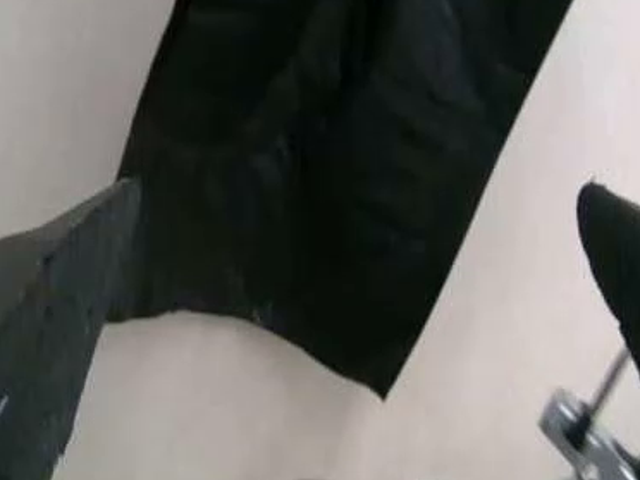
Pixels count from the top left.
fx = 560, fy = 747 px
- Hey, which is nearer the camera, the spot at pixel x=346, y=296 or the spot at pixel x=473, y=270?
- Between the spot at pixel x=346, y=296 and the spot at pixel x=473, y=270, the lens is nearest to the spot at pixel x=346, y=296.
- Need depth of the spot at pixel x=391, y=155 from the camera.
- The camera is separated from the spot at pixel x=391, y=155 by 46.1 cm.
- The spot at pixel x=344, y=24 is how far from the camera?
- The camera is separated from the spot at pixel x=344, y=24 by 41.9 cm.
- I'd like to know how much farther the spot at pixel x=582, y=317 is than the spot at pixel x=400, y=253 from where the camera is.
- In this image, the spot at pixel x=582, y=317 is behind the spot at pixel x=400, y=253 by roughly 21.1 cm.
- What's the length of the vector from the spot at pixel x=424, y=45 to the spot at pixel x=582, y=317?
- The distance of the spot at pixel x=424, y=45 from the spot at pixel x=582, y=317 is about 42.2 cm.
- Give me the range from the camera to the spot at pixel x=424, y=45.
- Along the camera's viewing axis, the spot at pixel x=424, y=45 is 42.5 cm out.
